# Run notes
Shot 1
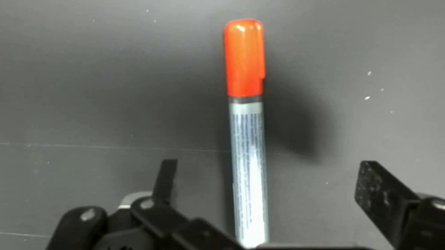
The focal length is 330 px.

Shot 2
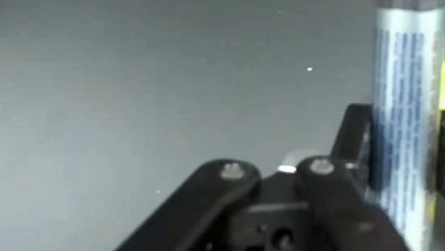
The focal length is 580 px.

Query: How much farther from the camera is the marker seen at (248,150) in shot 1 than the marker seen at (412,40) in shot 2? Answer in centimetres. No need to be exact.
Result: 4 cm
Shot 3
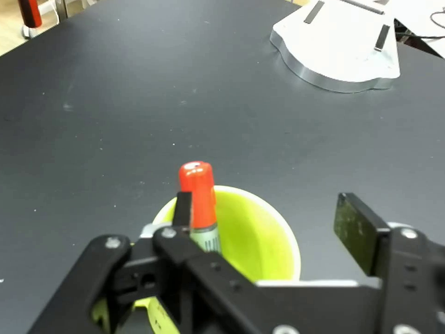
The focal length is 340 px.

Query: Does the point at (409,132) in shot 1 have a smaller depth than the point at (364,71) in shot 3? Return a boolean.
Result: true
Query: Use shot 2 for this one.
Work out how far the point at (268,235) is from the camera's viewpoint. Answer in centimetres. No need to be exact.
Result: 10 cm
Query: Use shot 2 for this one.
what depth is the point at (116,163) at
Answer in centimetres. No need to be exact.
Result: 36 cm
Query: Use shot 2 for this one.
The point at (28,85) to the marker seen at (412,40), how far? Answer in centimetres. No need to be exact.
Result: 29 cm
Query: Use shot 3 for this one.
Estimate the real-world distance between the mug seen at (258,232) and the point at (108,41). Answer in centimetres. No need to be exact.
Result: 37 cm
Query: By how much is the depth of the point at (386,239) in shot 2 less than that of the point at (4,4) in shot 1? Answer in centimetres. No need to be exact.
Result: 7 cm
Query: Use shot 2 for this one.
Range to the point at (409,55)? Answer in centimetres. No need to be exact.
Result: 14 cm
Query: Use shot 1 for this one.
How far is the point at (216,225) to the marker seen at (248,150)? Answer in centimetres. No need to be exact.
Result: 6 cm
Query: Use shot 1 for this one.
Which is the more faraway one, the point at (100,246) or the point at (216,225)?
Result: the point at (216,225)
